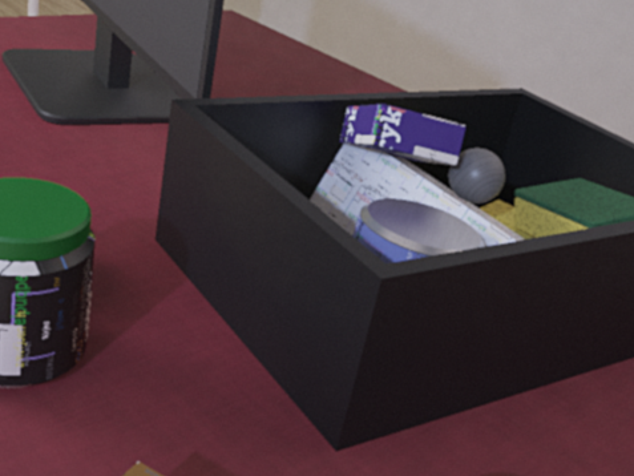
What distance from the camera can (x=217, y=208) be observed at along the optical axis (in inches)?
23.14

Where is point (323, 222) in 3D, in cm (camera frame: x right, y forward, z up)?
(0.4, 49.3, 0.9)

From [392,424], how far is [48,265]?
22.6 cm

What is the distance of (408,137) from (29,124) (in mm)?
416

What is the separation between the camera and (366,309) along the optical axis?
0.462 metres

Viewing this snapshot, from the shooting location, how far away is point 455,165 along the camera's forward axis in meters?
0.659

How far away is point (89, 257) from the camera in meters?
0.488

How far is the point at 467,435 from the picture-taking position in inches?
21.27

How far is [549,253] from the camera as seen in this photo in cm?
52.6

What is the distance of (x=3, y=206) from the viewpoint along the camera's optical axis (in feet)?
1.559

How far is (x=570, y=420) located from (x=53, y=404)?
335 millimetres

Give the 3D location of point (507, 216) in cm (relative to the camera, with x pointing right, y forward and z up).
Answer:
(16.7, 75.3, 1.9)

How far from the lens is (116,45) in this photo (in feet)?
3.017

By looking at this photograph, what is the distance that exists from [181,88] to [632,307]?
407 millimetres

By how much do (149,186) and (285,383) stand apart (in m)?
0.294

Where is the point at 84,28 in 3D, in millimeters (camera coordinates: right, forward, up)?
(-321, 1158, 289)

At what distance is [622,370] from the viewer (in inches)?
25.39
